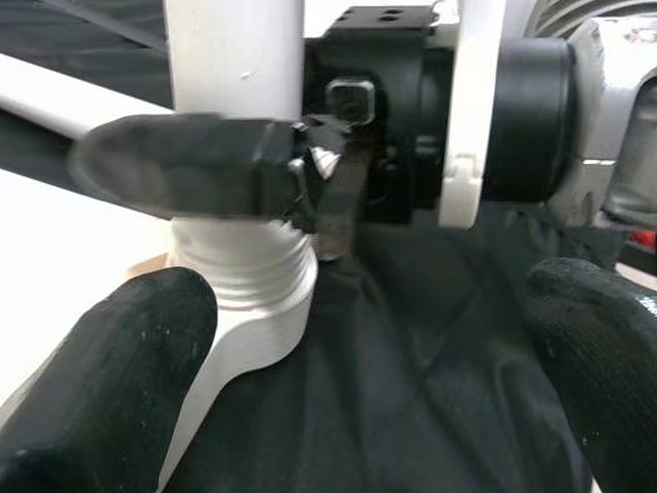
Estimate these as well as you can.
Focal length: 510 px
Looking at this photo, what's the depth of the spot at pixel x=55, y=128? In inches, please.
10.6 in
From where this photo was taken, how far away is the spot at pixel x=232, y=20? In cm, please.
12.1 cm
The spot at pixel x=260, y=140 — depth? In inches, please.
4.5 in
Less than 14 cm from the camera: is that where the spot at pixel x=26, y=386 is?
Yes
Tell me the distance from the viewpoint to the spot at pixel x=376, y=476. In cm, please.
16.8 cm
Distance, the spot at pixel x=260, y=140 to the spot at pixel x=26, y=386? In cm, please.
7.0 cm
